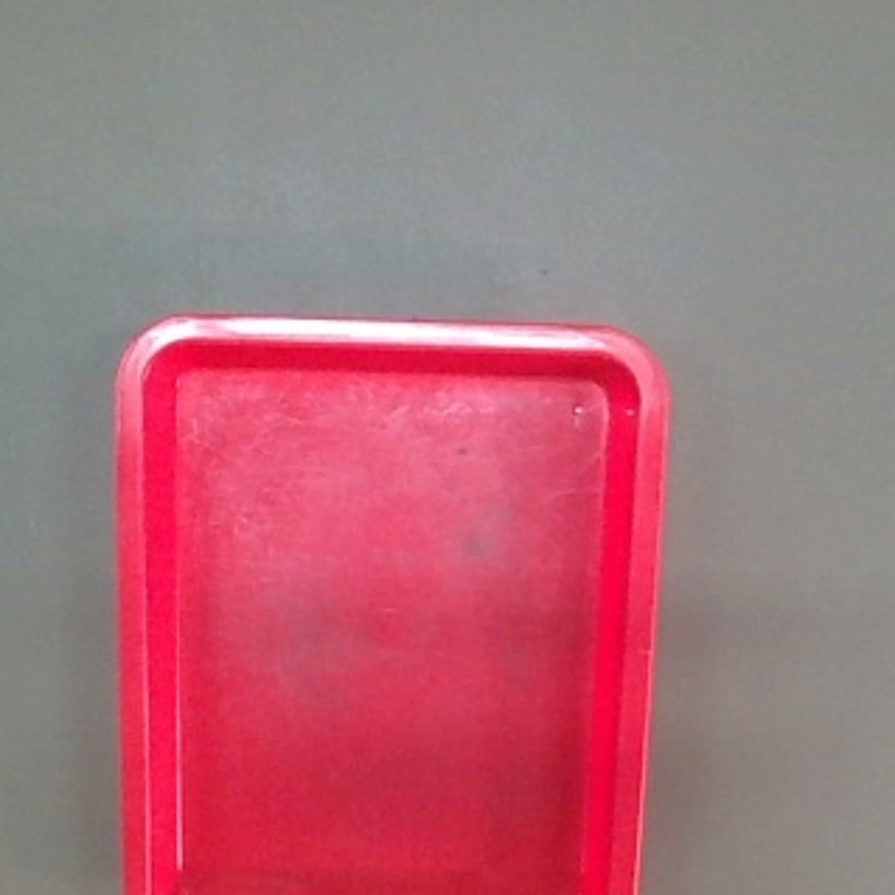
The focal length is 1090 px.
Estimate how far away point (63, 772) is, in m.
0.580
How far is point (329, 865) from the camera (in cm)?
58.5
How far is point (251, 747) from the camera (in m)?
0.575
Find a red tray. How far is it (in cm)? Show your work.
Location: (391, 526)
Endpoints: (121, 641), (648, 654)
Size in the image = sqrt((648 - 121)^2 + (654 - 641)^2) = 527 px
True size: about 26.3 cm
Depth = focal length * true size / size in the image = 1090 * 26.3 / 527 = 54.4 cm
